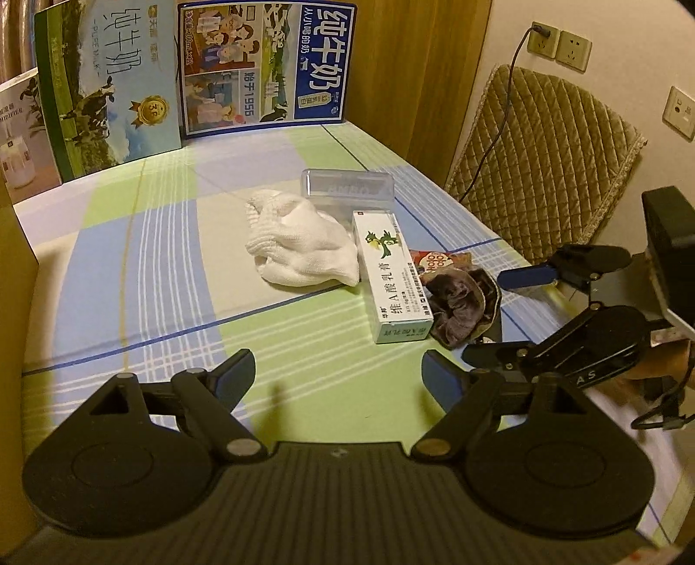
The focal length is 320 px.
If I'm looking through this camera, how far away is pixel column 289, row 176? Tell me briefly.
Answer: 379 mm from the camera.
Give me the range from the camera to pixel column 294, row 401. Tell me briefly.
Answer: About 187 mm.
What's the camera depth reading for pixel column 394, row 27? Answer in a sentence.
Answer: I'd estimate 535 mm.
Tell me how far into the scene pixel column 143, row 156 sits, measured from the camera. Tell me briefly.
Answer: Close to 389 mm.
distance from camera to pixel column 289, row 446? Answer in a sentence.
Answer: That's 61 mm.
